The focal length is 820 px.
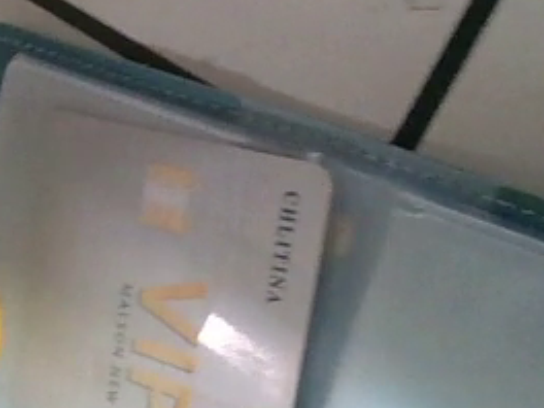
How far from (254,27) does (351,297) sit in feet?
0.154

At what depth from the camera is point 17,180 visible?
0.152 m

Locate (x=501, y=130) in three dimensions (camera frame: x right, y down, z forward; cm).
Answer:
(3.3, -1.1, 12.4)

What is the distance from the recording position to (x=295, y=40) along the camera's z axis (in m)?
0.134

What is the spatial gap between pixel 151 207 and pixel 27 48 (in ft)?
0.144

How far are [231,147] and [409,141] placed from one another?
0.028m

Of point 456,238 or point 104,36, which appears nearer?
point 456,238

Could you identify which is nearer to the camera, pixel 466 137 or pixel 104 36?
pixel 466 137

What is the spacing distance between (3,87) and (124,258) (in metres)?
0.045

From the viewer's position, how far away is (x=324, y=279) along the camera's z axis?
0.424ft

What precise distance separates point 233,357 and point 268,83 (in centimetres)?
4.5

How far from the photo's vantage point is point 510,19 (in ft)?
0.398

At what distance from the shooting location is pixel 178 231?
0.447 feet

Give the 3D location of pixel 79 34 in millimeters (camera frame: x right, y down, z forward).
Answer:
(-37, -33, 151)

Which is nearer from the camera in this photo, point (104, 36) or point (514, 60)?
point (514, 60)

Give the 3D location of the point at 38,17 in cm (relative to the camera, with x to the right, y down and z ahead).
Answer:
(-4.6, -3.7, 15.5)

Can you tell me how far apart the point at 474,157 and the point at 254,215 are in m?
0.034

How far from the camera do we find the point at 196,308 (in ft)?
0.444

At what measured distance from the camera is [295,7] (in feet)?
0.439

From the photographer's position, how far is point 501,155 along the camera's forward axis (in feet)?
0.407

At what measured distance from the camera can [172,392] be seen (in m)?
0.139
